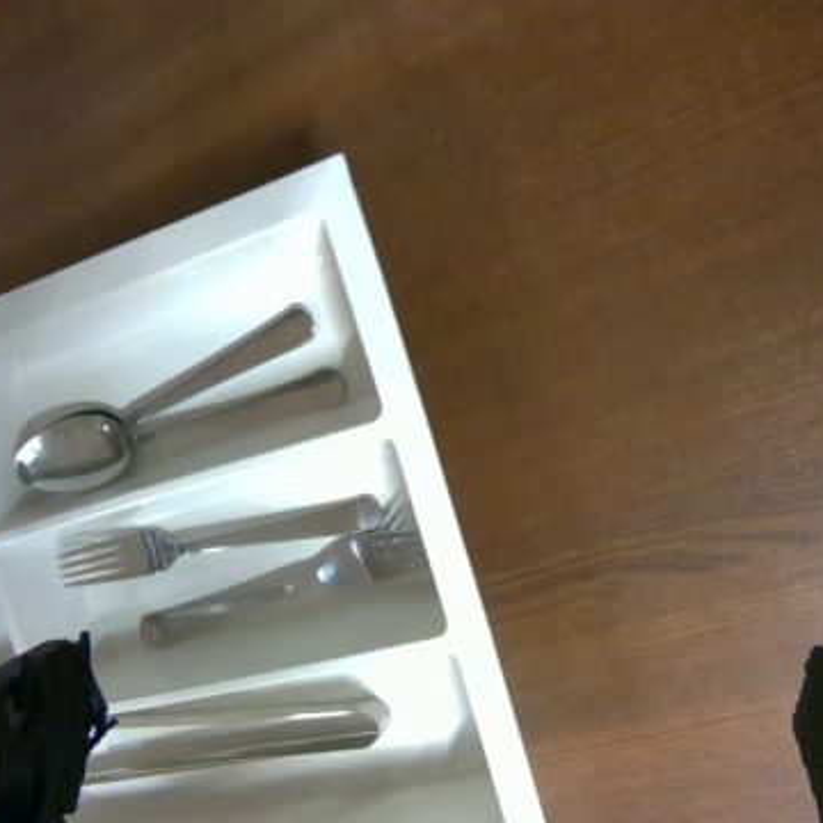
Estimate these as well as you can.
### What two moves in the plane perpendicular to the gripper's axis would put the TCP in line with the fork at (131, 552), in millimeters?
left 177, down 176

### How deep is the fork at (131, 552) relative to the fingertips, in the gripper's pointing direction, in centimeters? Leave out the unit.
27.4

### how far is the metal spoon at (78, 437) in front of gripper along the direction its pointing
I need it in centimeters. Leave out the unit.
29.0

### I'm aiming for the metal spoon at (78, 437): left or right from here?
left

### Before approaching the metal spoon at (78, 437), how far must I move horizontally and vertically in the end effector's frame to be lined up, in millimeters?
left 201, down 112

